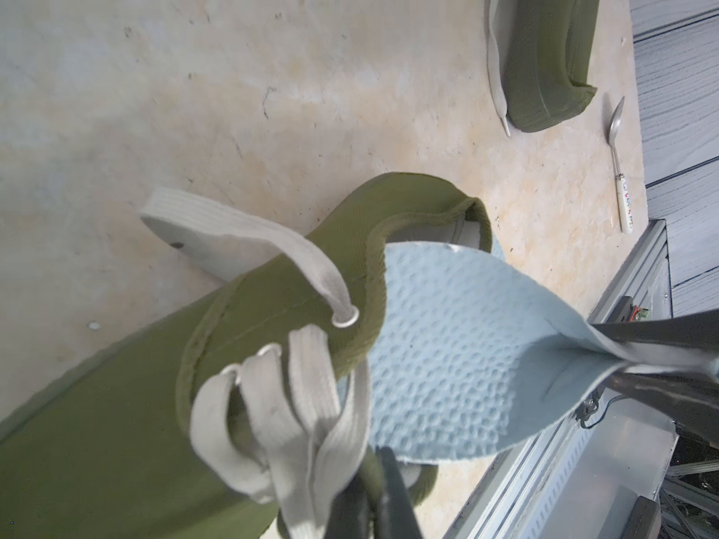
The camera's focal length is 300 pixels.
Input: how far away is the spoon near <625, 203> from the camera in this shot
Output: 43.6 centimeters
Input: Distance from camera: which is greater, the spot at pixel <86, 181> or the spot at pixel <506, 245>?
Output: the spot at pixel <506, 245>
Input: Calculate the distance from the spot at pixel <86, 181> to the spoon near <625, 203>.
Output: 58.7 centimeters
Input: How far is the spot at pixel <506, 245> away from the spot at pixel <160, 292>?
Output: 28.2 centimeters
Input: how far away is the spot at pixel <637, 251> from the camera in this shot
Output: 49.5 centimeters
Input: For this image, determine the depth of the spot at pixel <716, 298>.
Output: 57.9 centimeters
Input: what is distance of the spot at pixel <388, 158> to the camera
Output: 21.1 centimeters
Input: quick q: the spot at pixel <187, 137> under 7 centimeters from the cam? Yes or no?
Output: no
